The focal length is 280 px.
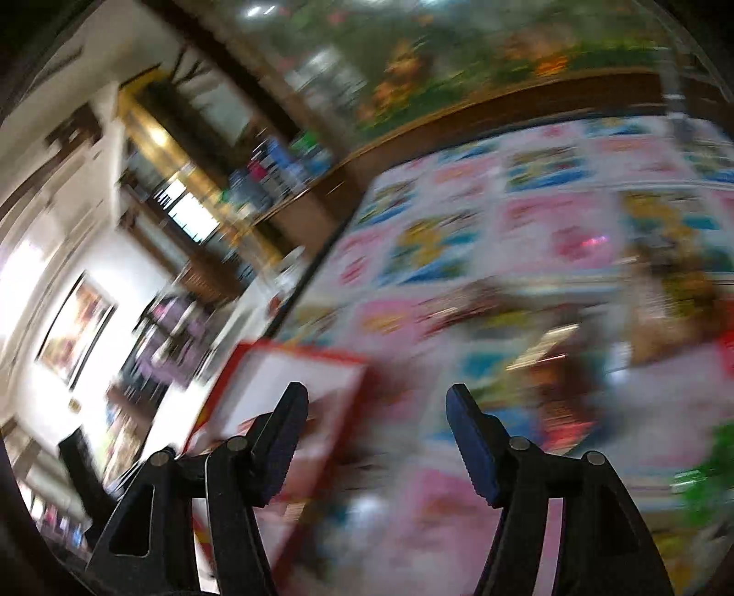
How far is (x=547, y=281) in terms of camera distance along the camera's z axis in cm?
20.6

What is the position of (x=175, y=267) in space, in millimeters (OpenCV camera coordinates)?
(-3471, -824, 3964)

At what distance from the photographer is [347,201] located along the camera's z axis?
1474mm

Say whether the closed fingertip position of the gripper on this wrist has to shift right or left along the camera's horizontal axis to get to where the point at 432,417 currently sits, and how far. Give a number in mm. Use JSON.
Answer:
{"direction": "right", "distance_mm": 42}

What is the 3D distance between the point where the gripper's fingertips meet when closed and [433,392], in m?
0.10

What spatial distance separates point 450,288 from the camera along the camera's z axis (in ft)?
0.89

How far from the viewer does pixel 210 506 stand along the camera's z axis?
47 millimetres

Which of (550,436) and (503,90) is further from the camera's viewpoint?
(503,90)

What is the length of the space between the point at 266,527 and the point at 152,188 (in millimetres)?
4581

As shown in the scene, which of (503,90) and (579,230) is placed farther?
(503,90)

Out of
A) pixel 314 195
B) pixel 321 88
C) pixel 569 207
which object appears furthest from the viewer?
pixel 314 195

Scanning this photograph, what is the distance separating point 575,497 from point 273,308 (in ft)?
8.12

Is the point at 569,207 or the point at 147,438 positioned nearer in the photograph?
the point at 569,207

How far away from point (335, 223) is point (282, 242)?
2.586ft

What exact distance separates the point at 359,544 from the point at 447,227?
0.35 metres

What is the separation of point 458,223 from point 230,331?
127.87 inches

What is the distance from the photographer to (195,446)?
29.3cm

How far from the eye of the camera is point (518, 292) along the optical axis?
0.720ft

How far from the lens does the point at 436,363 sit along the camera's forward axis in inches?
9.01

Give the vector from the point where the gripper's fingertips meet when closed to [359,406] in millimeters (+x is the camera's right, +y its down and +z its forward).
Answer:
(-14, 38, 92)

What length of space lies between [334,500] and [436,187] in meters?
0.46

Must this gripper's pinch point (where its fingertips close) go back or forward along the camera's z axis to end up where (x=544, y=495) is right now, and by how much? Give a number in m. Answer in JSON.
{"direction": "back", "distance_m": 0.079}

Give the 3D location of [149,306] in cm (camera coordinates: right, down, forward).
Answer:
(-226.2, -8.5, 217.3)

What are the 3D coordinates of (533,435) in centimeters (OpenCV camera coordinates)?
(10.0, 7.5, 14.5)

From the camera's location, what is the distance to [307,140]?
124.6 centimetres

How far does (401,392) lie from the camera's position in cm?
23.0

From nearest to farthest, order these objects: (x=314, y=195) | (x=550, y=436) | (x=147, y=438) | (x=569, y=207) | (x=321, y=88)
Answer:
(x=550, y=436) → (x=569, y=207) → (x=321, y=88) → (x=314, y=195) → (x=147, y=438)
